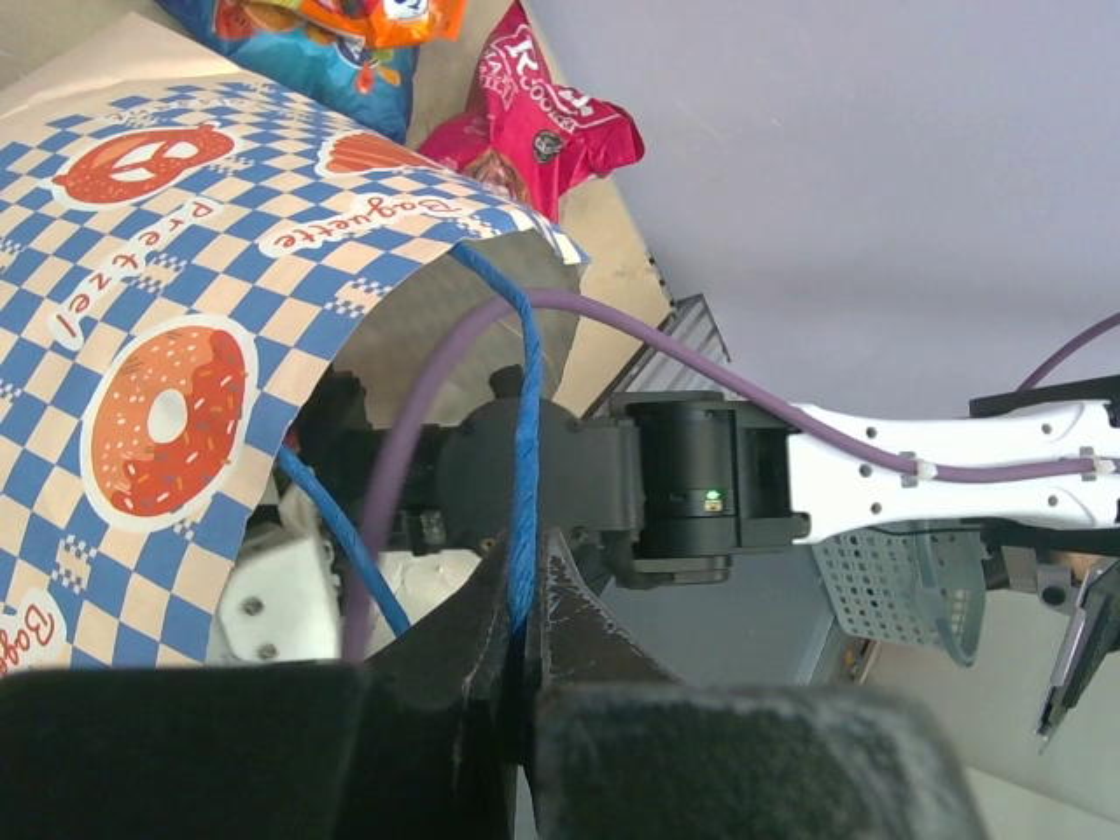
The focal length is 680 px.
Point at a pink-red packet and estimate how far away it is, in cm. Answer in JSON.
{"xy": [531, 139], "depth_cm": 56.2}
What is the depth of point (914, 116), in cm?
60.2
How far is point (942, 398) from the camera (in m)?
0.763
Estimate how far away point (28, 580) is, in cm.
16.4
